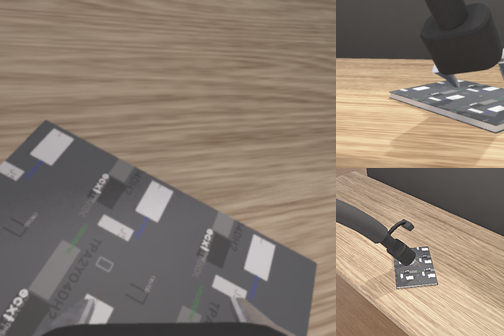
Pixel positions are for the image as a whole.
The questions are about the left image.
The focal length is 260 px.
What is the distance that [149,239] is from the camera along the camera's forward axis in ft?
0.530

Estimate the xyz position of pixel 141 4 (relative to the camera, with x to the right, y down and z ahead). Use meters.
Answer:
(-0.029, -0.180, 0.290)

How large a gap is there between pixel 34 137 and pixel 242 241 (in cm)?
15.6

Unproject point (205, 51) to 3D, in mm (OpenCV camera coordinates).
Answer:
(39, -123, 275)

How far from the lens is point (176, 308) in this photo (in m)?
0.147

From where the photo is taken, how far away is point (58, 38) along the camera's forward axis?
0.239 metres

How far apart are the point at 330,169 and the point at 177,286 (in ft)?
0.576

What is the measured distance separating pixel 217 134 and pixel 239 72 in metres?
0.089

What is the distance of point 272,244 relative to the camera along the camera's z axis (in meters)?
0.177

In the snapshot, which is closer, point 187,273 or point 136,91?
point 187,273

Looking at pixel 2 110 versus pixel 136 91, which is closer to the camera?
pixel 2 110

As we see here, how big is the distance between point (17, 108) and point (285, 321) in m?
0.231

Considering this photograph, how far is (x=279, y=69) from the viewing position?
28.7cm

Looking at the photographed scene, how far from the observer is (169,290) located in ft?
0.494

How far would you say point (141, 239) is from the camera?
0.161m

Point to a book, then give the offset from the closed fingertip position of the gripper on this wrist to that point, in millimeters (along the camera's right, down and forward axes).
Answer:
(106, 248), offset (-34, -18, 26)

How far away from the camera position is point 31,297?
135mm
